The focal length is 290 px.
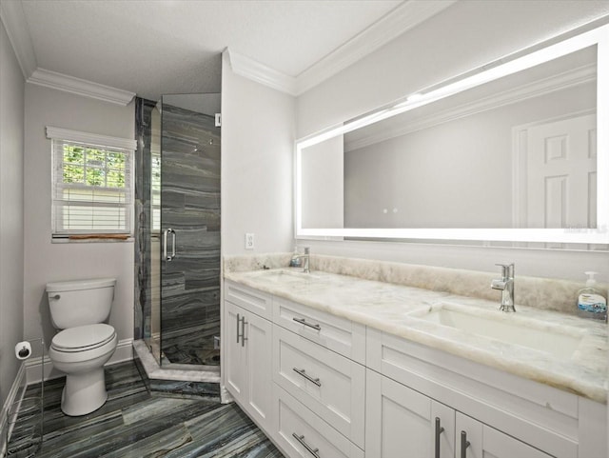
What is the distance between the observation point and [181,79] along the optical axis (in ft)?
7.96

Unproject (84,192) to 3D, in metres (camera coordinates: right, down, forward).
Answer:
(-1.87, -0.31, 2.51)

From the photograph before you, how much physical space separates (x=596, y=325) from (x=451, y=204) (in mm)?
711

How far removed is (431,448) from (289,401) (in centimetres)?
73

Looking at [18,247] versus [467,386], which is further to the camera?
[18,247]

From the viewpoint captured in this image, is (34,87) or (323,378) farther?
(34,87)

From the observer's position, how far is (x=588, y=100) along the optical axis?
1.08 meters

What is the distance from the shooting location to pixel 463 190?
1.43 metres

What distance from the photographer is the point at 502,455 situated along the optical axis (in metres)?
0.72

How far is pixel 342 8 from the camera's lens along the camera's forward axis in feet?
5.27

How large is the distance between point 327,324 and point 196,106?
6.76 feet

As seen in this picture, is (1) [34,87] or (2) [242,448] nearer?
(2) [242,448]

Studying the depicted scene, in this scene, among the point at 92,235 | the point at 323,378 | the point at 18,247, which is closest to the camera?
the point at 323,378

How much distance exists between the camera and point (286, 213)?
7.89 ft

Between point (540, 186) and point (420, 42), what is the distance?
0.99 meters

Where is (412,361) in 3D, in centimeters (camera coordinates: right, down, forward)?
(33, 41, 91)

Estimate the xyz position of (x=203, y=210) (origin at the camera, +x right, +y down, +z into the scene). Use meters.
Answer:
(-0.86, -0.15, 2.49)

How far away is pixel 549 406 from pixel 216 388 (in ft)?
6.40

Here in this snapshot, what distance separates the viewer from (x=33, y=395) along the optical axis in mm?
2117

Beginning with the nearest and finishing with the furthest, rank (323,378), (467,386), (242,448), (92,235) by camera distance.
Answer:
(467,386)
(323,378)
(242,448)
(92,235)

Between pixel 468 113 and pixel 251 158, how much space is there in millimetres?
1409

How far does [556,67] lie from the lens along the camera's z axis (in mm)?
1161

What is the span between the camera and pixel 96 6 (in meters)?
1.62
